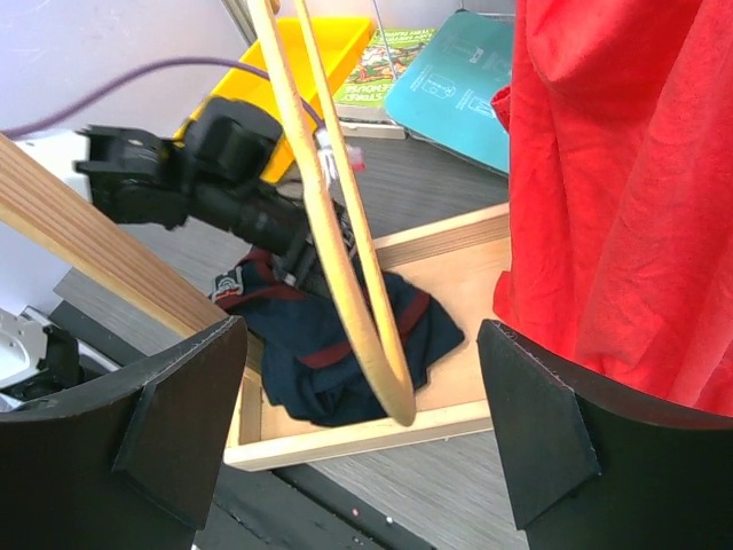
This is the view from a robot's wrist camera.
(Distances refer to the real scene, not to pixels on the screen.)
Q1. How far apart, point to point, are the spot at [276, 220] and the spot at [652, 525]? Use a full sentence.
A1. As the crow flies, the spot at [276, 220] to the spot at [652, 525] is 0.402m.

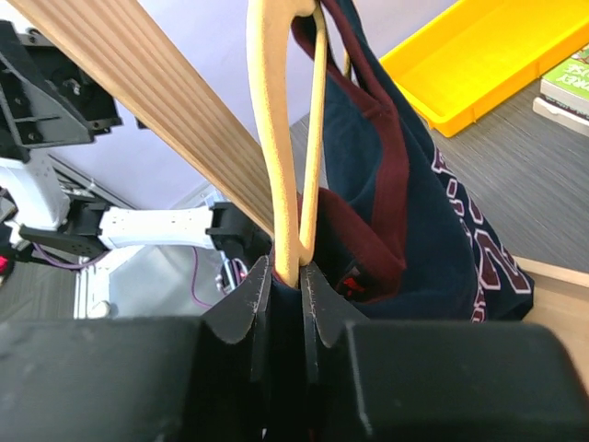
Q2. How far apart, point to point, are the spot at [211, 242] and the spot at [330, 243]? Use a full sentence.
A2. As the crow flies, the spot at [211, 242] to the spot at [330, 243] is 0.477m.

